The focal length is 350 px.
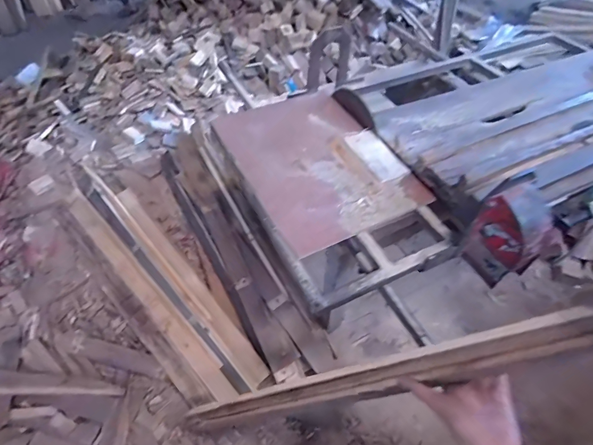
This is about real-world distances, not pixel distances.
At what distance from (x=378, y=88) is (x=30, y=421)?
5.506 feet

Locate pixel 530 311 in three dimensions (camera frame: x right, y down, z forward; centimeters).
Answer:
(101.9, 38.8, 152.9)

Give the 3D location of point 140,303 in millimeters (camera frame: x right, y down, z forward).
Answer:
(-613, 318, 1378)

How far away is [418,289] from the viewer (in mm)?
1448

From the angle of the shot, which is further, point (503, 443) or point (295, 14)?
point (295, 14)

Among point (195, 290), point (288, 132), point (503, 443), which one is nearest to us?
point (503, 443)

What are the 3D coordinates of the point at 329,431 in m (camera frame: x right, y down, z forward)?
(0.114, 0.715, 1.202)

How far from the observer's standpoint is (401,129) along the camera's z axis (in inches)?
42.95

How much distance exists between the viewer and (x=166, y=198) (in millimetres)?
1595

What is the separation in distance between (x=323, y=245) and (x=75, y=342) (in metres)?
1.094

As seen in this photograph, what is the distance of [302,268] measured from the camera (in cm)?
76.7

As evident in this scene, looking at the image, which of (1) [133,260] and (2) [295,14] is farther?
(2) [295,14]

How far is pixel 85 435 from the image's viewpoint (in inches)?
46.08

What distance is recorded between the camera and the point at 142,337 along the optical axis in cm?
134.3

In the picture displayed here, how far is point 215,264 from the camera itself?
4.765ft

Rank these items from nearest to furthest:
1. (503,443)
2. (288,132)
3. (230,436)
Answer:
(503,443)
(288,132)
(230,436)

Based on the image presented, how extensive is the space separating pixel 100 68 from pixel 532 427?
2789 mm

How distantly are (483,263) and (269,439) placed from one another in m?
0.925

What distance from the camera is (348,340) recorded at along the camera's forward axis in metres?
1.359

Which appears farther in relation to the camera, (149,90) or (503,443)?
(149,90)

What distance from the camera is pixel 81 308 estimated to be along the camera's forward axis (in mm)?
1352

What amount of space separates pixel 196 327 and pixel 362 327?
635 millimetres

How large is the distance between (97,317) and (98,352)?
0.130m
